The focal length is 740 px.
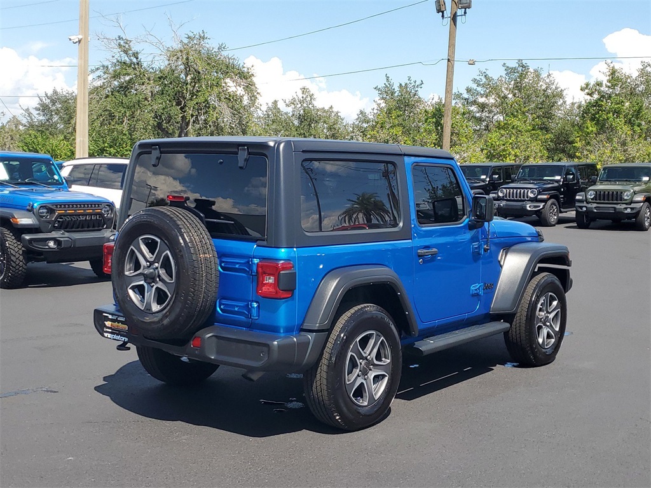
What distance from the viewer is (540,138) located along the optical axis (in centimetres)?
4416

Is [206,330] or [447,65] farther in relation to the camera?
[447,65]

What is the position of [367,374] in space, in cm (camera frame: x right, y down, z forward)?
(28, 88, 503)

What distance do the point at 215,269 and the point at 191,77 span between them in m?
28.9

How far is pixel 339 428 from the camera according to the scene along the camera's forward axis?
16.3 feet

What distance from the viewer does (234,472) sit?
167 inches

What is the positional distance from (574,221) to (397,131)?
626 inches

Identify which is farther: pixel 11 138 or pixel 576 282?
pixel 11 138

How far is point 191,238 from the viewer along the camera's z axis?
181 inches

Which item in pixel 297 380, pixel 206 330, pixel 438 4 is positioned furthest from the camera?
pixel 438 4

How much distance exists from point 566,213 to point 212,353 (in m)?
25.8

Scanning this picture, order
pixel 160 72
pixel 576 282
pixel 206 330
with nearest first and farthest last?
1. pixel 206 330
2. pixel 576 282
3. pixel 160 72

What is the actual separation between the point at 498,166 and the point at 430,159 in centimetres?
2220

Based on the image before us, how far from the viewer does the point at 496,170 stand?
88.6 ft

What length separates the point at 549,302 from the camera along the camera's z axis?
22.4 ft

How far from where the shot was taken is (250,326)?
468 centimetres

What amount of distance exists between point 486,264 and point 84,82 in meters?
17.3

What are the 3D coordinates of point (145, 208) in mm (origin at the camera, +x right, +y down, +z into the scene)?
(-1229, -241, 5078)

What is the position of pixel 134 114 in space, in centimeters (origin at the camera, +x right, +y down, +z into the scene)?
(-787, -533, 3066)

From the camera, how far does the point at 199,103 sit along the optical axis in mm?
32062

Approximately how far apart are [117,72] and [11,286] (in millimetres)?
22214

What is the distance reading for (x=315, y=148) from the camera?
4895 millimetres

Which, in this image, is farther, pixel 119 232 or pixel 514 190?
pixel 514 190
